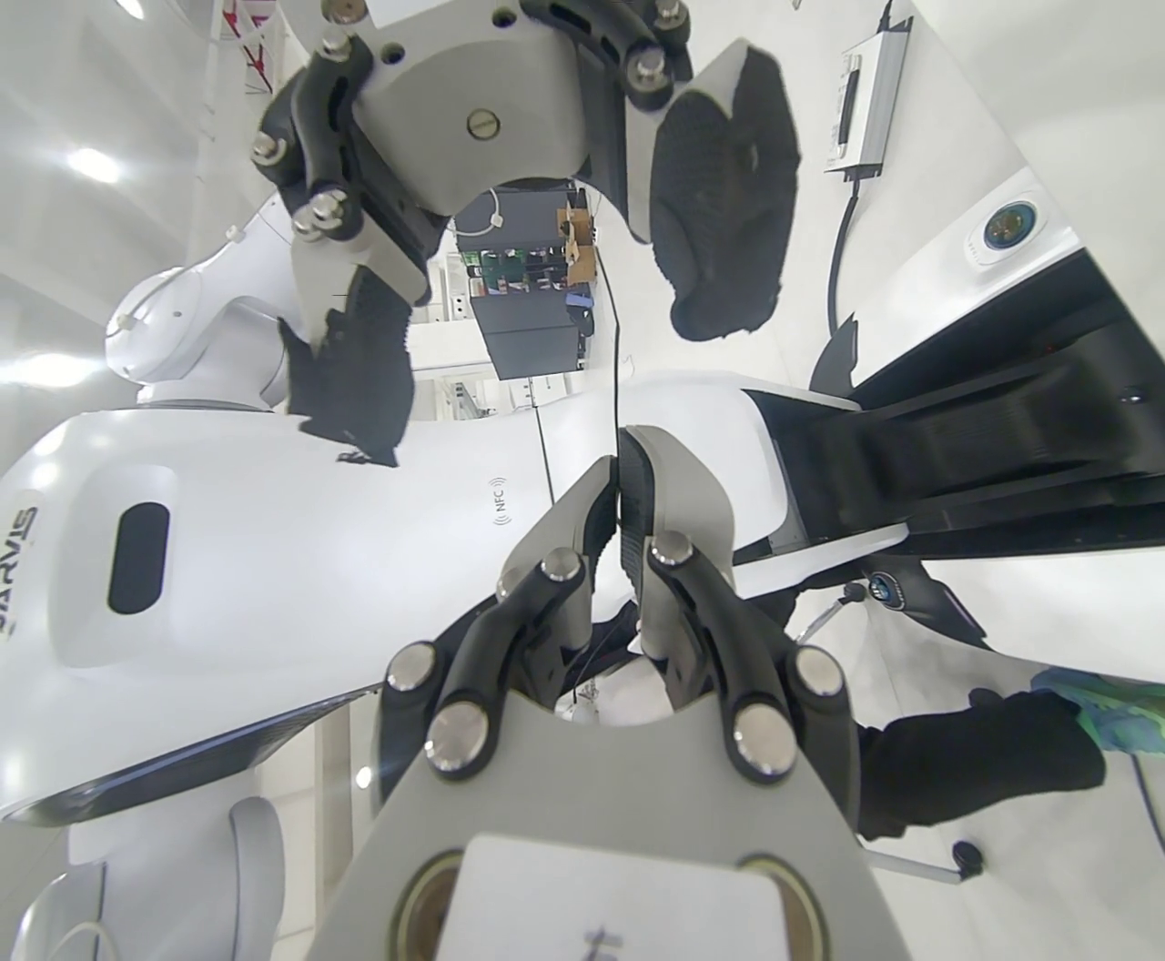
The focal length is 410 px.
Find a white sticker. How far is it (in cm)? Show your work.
Position in the image: (523, 899)
Endpoints: (452, 897), (779, 897)
Size in the image = 779 - 452 = 327 px
Real size ~ 3.7 cm
Depth = focal length * real size / size in the image = 410 * 3.7 / 327 = 4.6 cm
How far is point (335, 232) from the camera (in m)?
0.09
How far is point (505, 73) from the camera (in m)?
0.09
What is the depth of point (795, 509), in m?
0.66
